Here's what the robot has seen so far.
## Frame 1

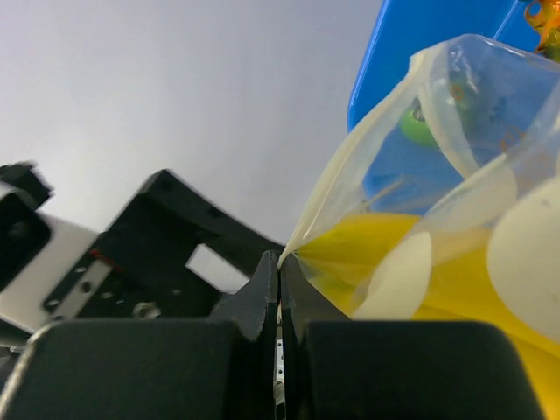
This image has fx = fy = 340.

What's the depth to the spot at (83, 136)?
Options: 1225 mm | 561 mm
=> 561 mm
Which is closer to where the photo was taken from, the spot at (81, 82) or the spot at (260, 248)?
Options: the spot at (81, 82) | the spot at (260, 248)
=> the spot at (260, 248)
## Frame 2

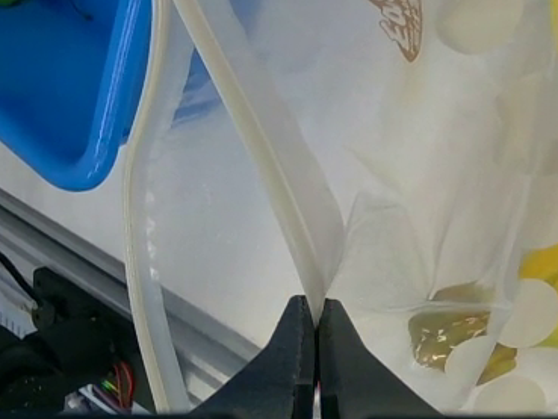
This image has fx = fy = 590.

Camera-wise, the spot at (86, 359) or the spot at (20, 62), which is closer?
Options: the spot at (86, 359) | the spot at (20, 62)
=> the spot at (20, 62)
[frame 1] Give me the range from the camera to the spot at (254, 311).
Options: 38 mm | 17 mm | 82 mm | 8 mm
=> 82 mm
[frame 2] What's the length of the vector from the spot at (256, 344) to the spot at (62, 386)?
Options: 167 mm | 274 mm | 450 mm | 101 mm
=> 167 mm
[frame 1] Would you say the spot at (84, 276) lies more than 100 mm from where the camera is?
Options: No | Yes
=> Yes
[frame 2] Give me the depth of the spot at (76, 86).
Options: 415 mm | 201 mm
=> 415 mm
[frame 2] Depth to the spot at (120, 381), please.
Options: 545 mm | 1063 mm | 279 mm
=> 545 mm
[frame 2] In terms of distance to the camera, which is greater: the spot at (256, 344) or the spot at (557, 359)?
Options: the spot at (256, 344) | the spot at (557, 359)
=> the spot at (256, 344)
